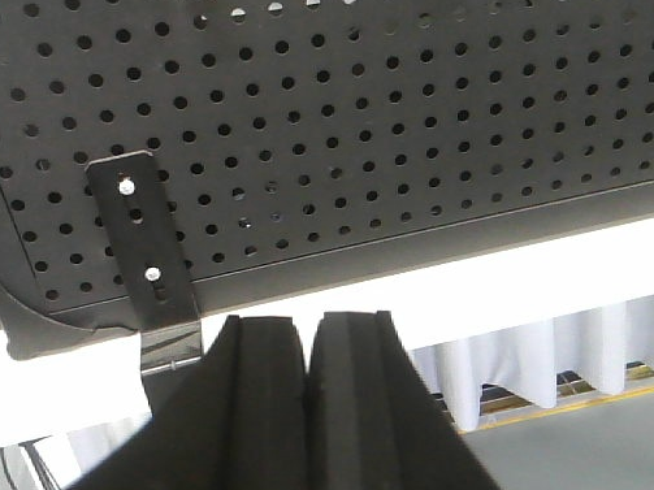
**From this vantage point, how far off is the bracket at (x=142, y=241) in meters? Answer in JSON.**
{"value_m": 0.301}

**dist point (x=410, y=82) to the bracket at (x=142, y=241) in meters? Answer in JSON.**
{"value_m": 0.145}

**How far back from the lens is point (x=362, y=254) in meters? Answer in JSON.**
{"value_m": 0.330}

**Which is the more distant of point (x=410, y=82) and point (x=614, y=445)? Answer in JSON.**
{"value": "point (x=614, y=445)"}

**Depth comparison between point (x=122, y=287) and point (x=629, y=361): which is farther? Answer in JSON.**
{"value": "point (x=629, y=361)"}

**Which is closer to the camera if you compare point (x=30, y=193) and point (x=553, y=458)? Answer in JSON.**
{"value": "point (x=30, y=193)"}

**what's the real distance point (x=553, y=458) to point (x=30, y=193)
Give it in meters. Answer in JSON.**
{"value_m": 1.220}

